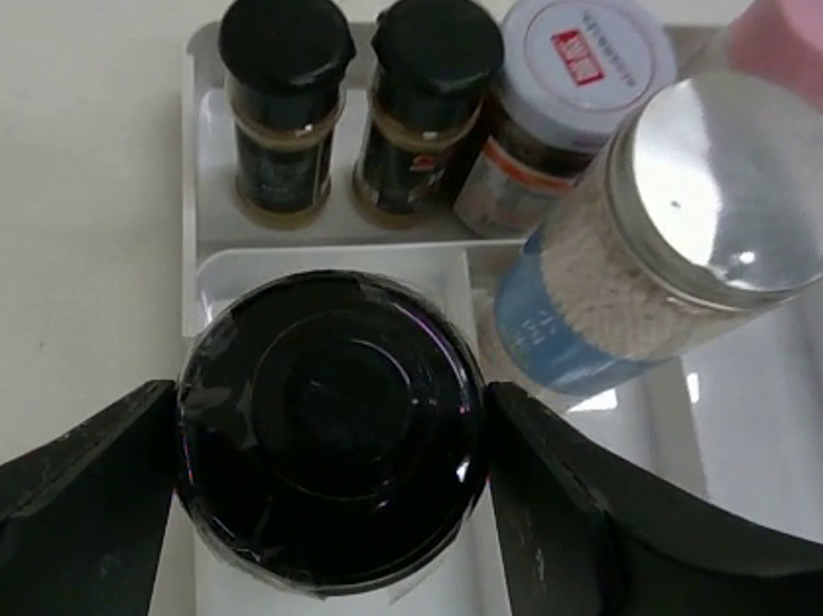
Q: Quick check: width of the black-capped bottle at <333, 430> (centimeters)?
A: 5.3
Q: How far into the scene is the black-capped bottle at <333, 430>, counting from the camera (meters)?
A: 0.131
